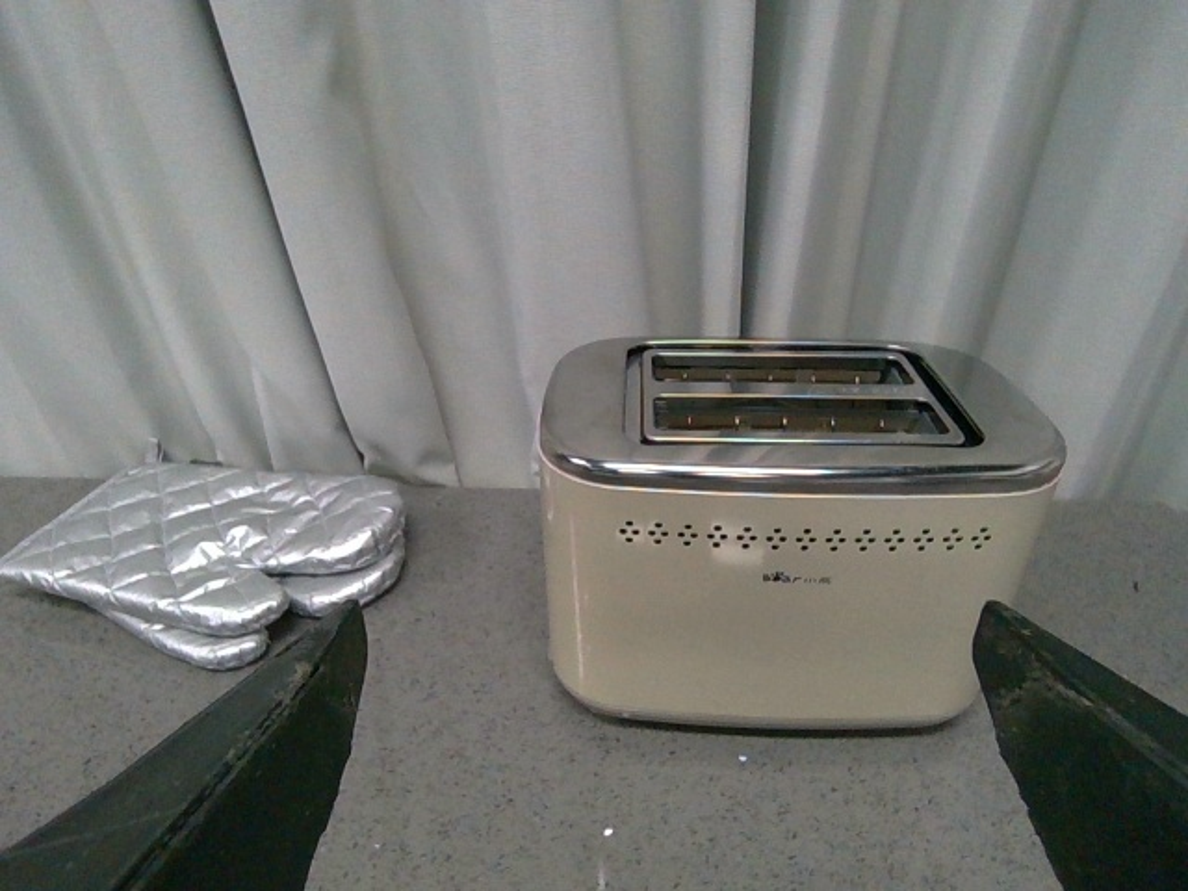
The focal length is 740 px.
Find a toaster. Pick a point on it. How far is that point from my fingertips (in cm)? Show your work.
Where the fingertips would meet: pixel (652, 620), depth ~ 10.0 cm
Toaster: pixel (786, 524), depth ~ 32.7 cm
Ahead = object depth - fingertip depth = 32.7 - 10.0 = 22.7 cm
Right of the fingertips ~ 7.7 cm
Down from the fingertips ~ 0.9 cm
Distance = sqrt(ahead**2 + right**2 + down**2) = sqrt(22.7**2 + 7.7**2 + 0.9**2) = 24.0 cm
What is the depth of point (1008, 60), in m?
0.453
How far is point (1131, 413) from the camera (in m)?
0.572
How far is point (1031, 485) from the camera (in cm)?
32.1
